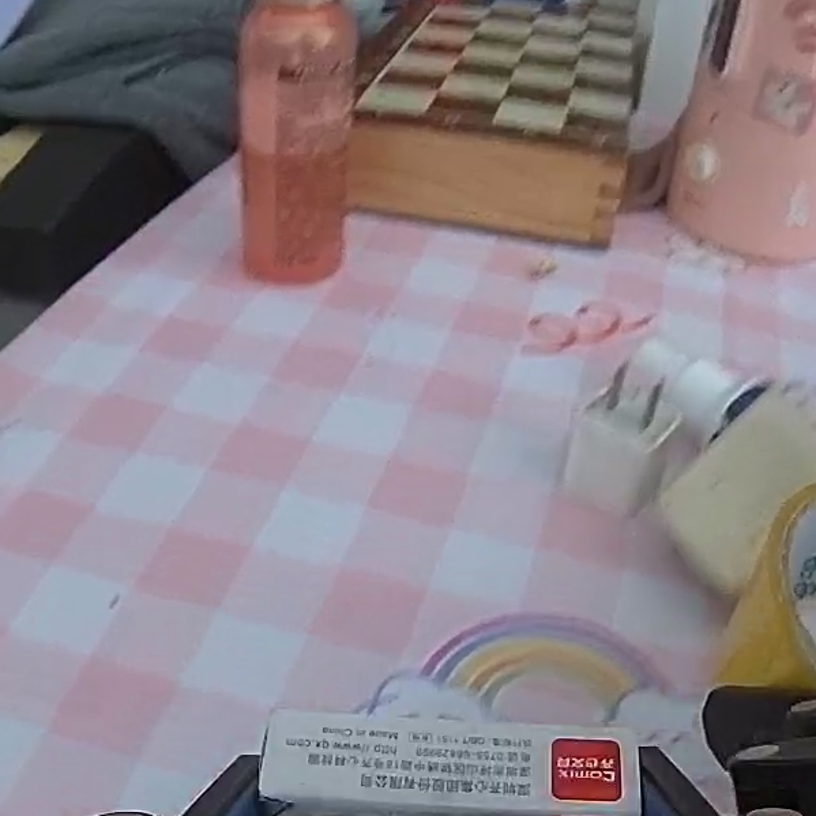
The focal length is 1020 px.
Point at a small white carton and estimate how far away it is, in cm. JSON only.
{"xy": [365, 796], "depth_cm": 12.6}
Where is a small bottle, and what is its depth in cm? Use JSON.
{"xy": [297, 34], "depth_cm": 33.0}
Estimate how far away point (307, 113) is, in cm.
34.7
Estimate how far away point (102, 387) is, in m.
0.34
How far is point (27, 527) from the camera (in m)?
0.29
